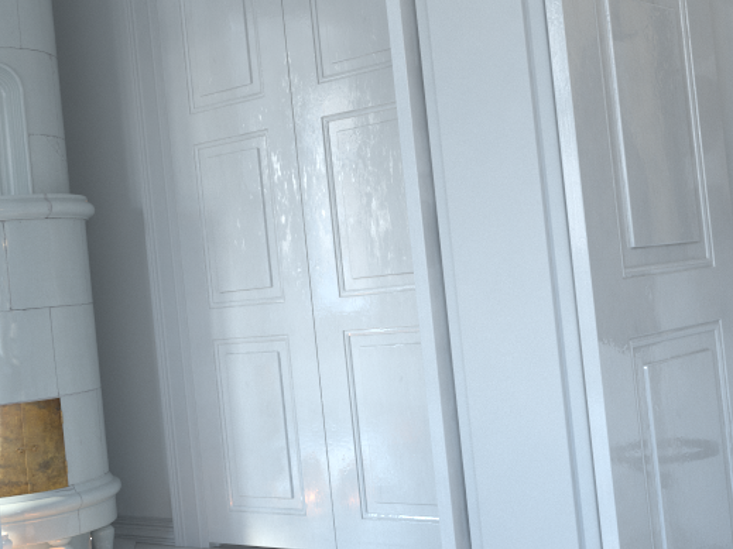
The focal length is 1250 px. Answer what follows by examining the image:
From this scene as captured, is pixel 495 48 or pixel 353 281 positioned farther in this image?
pixel 353 281

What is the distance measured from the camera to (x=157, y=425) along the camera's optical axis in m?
4.86

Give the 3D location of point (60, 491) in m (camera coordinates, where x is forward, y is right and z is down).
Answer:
(4.32, -1.06, 0.75)

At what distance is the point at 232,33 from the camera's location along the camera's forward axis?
14.5 ft

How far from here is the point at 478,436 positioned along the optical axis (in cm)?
245

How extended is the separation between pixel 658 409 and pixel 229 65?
2.47 meters

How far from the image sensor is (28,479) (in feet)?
14.0

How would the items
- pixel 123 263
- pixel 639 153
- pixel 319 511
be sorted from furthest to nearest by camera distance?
1. pixel 123 263
2. pixel 319 511
3. pixel 639 153

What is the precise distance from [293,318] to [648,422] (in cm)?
207

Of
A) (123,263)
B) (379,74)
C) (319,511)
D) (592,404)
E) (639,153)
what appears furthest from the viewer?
(123,263)

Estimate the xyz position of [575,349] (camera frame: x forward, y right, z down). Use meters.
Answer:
(2.33, 0.38, 0.14)

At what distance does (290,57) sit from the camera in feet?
13.9

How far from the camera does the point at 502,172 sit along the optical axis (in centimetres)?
238

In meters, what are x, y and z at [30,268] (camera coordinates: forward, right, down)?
(4.31, -1.17, -0.02)

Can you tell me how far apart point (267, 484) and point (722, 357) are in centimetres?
215

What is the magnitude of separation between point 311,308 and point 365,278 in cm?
25

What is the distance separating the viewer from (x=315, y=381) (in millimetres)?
4266

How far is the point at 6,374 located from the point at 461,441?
2.26 m

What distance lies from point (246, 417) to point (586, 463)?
2.32m

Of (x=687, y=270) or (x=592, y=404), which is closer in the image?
(x=592, y=404)

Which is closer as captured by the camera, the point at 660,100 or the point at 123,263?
the point at 660,100

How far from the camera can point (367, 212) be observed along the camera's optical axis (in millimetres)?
4081

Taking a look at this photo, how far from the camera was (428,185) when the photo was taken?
2520 mm
